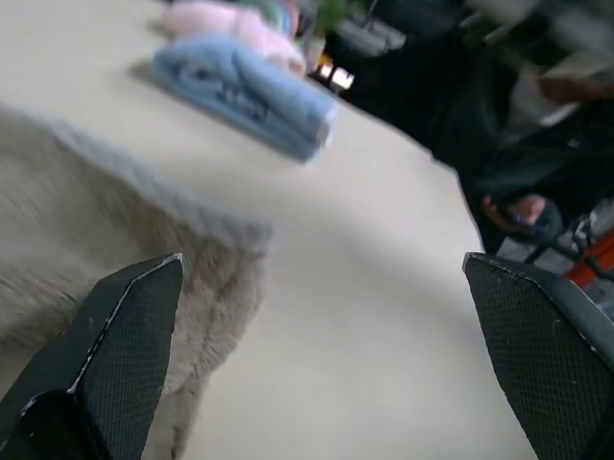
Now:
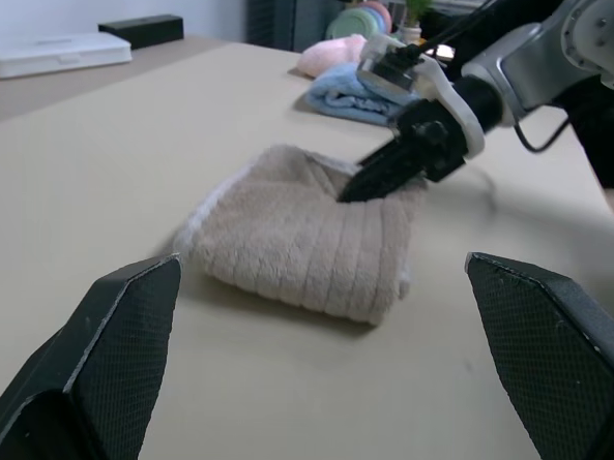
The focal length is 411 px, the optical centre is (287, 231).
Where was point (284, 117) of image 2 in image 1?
[107, 82]
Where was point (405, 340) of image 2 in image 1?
out of view
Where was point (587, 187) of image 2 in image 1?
hidden
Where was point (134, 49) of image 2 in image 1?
out of view
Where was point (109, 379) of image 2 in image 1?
on the gripper
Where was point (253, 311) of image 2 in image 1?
out of view
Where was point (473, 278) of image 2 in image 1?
on the gripper
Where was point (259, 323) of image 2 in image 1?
out of view
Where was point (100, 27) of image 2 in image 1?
out of view
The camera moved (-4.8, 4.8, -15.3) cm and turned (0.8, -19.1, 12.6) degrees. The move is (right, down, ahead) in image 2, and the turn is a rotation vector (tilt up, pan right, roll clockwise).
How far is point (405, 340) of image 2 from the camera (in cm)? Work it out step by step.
In image 1: out of view, so can't triangulate
Depth by eye ≈ 21.8 cm
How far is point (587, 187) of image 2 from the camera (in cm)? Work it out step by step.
In image 1: hidden, so can't triangulate
Depth by eye ≈ 40.0 cm
